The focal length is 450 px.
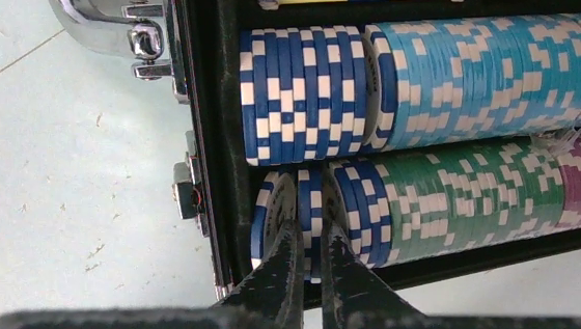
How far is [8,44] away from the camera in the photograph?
0.139 meters

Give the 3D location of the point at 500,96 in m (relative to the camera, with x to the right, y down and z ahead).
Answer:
(0.063, -0.020, 0.129)

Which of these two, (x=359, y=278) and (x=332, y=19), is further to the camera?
(x=332, y=19)

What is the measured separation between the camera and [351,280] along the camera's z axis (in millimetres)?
89

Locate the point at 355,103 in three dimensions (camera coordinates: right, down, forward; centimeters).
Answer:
(1.8, -1.7, 12.1)

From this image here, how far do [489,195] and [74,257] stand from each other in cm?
15.1

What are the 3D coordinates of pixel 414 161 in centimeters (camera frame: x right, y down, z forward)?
(4.2, -0.1, 14.9)

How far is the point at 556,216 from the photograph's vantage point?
0.153 meters

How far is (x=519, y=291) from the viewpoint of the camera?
0.774 feet

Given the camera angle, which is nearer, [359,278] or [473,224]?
[359,278]

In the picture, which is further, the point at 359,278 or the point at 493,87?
the point at 493,87

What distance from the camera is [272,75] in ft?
0.379

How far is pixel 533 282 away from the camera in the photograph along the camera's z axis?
0.237 m

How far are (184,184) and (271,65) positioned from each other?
0.044m

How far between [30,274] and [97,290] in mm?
24

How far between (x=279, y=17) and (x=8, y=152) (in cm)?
10.0

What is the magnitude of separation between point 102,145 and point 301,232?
78mm

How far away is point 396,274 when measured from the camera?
16.2 centimetres

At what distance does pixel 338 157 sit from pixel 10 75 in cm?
10.6

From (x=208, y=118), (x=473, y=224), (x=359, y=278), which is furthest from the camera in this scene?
(x=473, y=224)

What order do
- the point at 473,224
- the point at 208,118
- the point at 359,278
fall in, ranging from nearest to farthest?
the point at 359,278, the point at 208,118, the point at 473,224

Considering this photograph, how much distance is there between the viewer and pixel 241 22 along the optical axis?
0.122m

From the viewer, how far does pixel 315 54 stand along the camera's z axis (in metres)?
0.119
